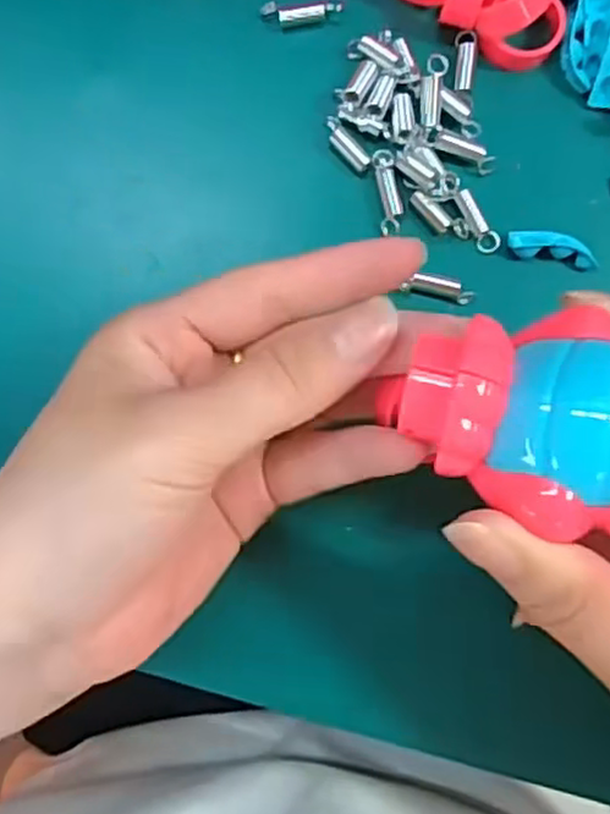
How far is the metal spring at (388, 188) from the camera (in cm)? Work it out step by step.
Edge pixels: (382, 151), (396, 235)
True size ~ 2.8 cm
Apparent size = sqrt((396 - 382)**2 + (235 - 151)**2) = 85 px
Focal length ~ 760 px
Distance from the camera = focal length * true size / apparent size = 760 * 2.8 / 85 = 25.0 cm
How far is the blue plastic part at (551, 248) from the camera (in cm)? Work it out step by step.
Edge pixels: (505, 243), (596, 261)
True size ~ 3.0 cm
Apparent size = sqrt((596 - 505)**2 + (261 - 243)**2) = 93 px
Distance from the camera = focal length * true size / apparent size = 760 * 3.0 / 93 = 24.5 cm
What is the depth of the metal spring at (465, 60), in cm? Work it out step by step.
Edge pixels: (468, 32), (463, 93)
True size ~ 2.1 cm
Apparent size = sqrt((468 - 463)**2 + (93 - 32)**2) = 61 px
Distance from the camera = focal length * true size / apparent size = 760 * 2.1 / 61 = 26.2 cm
